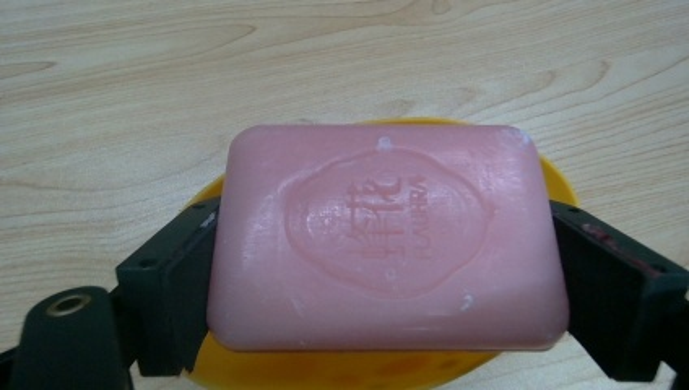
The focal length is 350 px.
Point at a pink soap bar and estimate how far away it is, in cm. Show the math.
Position in the image: (385, 246)
Edge pixels: (216, 238), (554, 238)
Size in the image = 554 - 216 = 338 px
Actual size ≈ 7.6 cm
Depth = focal length · actual size / size in the image = 350 · 7.6 / 338 = 7.9 cm
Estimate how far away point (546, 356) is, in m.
0.146
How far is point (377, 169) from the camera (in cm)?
8.0
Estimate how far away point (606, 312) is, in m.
0.069
